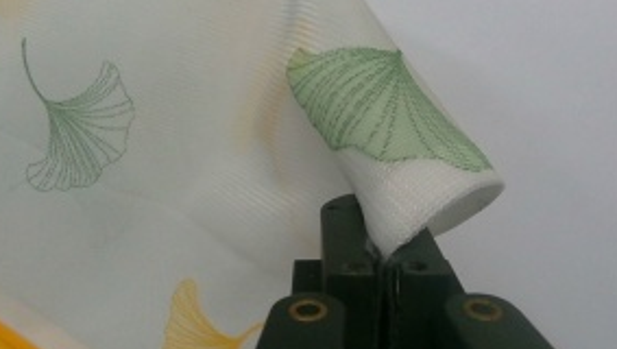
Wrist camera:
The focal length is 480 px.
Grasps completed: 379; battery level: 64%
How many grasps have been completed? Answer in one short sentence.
379 grasps have been completed.

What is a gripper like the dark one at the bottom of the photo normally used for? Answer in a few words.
Grasping and holding objects

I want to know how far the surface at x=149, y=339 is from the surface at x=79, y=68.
about 115 millimeters

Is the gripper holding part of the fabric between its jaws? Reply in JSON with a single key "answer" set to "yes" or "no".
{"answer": "yes"}

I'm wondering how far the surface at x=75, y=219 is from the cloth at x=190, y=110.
about 68 millimeters

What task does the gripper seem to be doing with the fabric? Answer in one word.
Grasping

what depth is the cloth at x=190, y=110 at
about 186 millimeters

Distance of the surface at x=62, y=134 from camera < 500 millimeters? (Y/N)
Y

